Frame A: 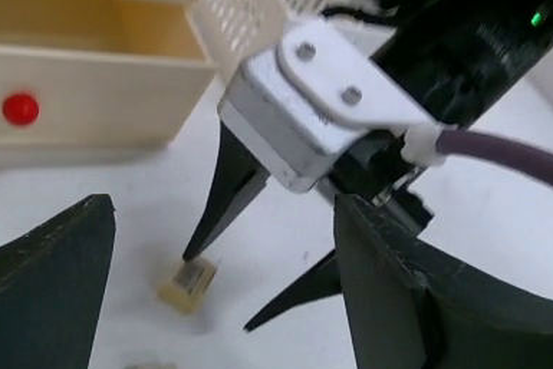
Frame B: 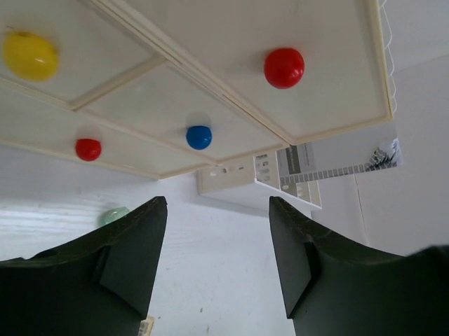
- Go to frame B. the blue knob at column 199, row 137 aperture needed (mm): 19
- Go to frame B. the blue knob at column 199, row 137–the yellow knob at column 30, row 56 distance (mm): 110
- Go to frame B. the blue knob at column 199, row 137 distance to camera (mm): 198
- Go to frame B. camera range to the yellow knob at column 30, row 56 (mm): 107
